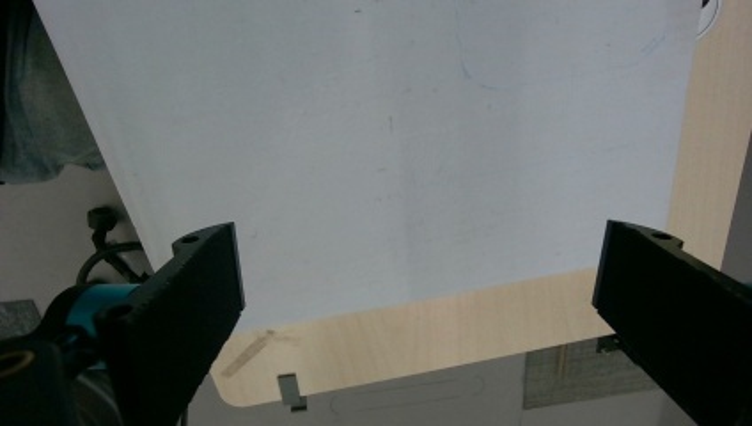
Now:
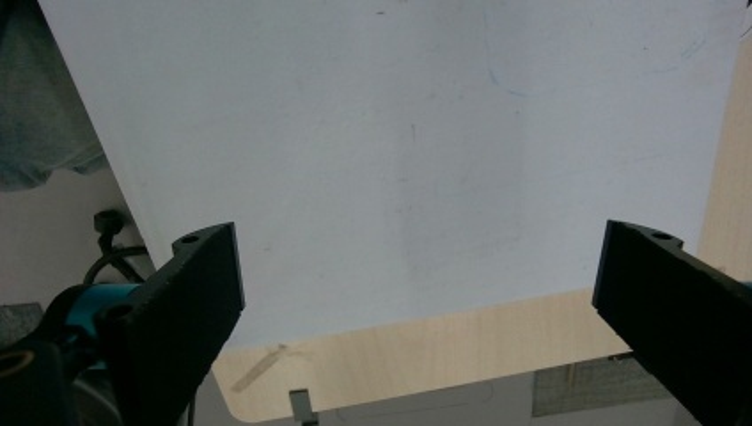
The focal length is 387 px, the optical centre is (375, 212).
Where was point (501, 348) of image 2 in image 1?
[480, 333]
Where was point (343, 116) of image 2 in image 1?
[324, 108]
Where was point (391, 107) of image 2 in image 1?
[369, 100]
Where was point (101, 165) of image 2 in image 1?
[94, 159]
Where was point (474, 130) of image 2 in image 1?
[449, 122]
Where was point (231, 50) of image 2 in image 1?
[216, 46]
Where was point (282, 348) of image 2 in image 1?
[270, 334]
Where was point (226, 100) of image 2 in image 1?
[212, 93]
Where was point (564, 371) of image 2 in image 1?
[554, 364]
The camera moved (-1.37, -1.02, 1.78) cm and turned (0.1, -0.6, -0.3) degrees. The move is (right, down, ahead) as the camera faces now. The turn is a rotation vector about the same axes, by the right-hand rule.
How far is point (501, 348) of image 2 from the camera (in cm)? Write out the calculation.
Match in image 1: (480, 333)
Lens distortion: small
Corrected for the turn = (480, 333) rotated by (-0.1, 0.6, 0.3) degrees = (484, 335)
Parallax in x = 484 - 501 = -17 px
Pixels from centre = 484 - 375 = 109 px
Depth = (focal length × move right - pixels from centre × move ahead) / parallax = (387 × (-1.37) - 109 × 1.78) / (-17) = (-530.19 - 194.02) / (-17) = -724.21 / (-17) = 42.6 cm
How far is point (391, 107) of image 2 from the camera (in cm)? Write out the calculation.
Match in image 1: (369, 100)
Lens distortion: small
Corrected for the turn = (369, 100) rotated by (-0.1, 0.6, 0.3) degrees = (374, 101)
Parallax in x = 374 - 391 = -17 px
Pixels from centre = 374 - 375 = -1 px
Depth = (focal length × move right - pixels from centre × move ahead) / parallax = (387 × (-1.37) - (-1) × 1.78) / (-17) = (-530.19 - (-1.78)) / (-17) = -528.41 / (-17) = 31.1 cm
